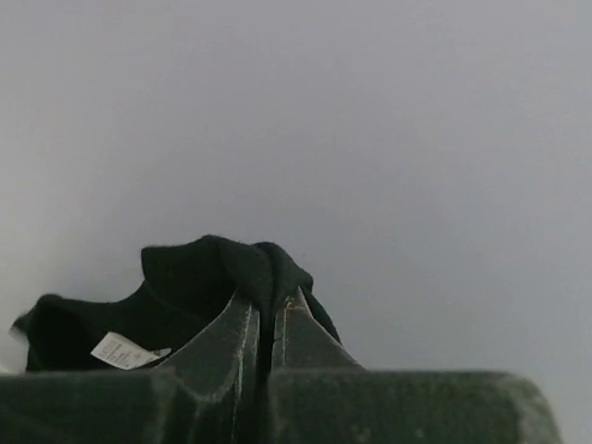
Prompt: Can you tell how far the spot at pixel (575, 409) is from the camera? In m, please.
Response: 0.469 metres

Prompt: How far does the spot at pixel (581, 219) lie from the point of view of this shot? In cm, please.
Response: 32.9 centimetres

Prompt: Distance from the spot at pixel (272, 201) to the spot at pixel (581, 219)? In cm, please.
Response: 22.2 centimetres

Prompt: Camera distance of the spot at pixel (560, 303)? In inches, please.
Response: 15.0 inches

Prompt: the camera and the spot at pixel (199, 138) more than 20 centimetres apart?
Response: yes

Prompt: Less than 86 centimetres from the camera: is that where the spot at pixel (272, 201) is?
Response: yes

